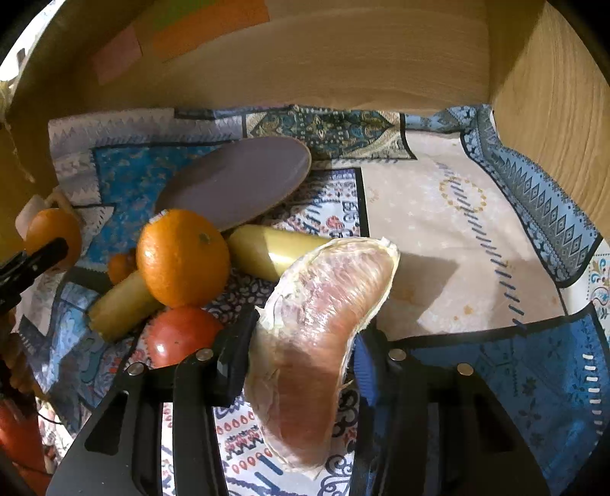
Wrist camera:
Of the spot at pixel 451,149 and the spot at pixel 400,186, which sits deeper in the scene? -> the spot at pixel 451,149
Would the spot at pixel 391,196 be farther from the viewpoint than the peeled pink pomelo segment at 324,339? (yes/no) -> yes
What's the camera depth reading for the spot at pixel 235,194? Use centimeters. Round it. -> 25 cm
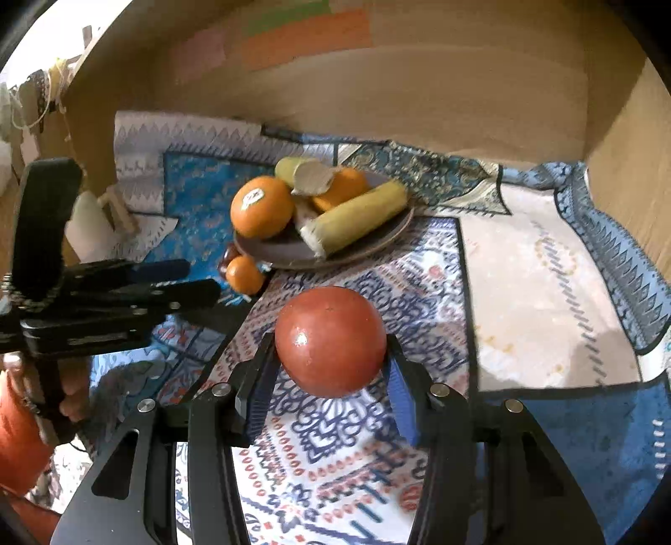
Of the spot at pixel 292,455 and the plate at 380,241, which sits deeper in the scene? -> the plate at 380,241
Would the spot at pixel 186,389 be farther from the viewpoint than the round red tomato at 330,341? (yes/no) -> yes
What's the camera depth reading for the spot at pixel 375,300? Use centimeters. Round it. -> 19 cm
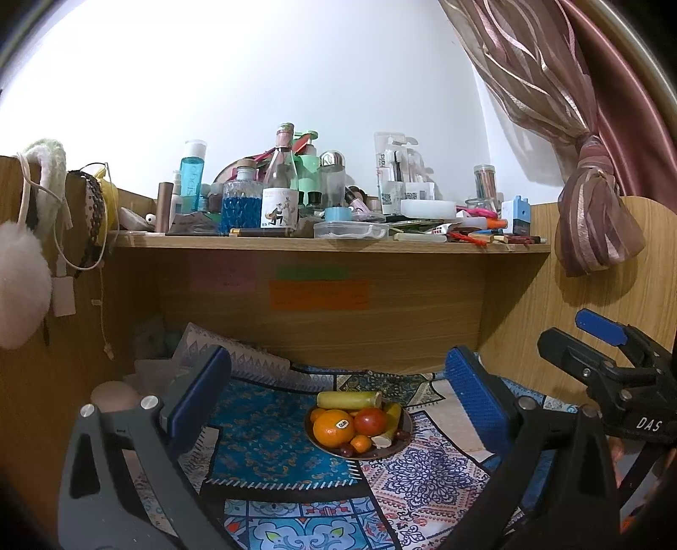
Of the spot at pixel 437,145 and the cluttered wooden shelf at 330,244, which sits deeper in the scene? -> the spot at pixel 437,145
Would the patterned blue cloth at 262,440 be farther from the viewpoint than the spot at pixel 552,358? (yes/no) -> yes
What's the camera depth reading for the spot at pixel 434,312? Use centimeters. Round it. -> 58 cm
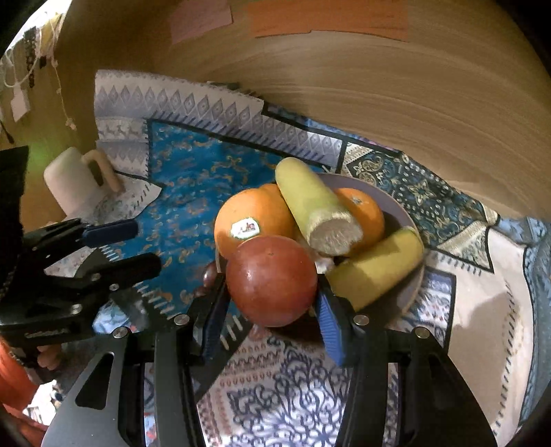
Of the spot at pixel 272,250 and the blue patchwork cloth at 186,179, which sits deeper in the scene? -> the blue patchwork cloth at 186,179
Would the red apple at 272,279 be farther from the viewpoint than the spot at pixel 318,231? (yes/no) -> no
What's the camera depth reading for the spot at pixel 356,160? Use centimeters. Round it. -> 25 cm
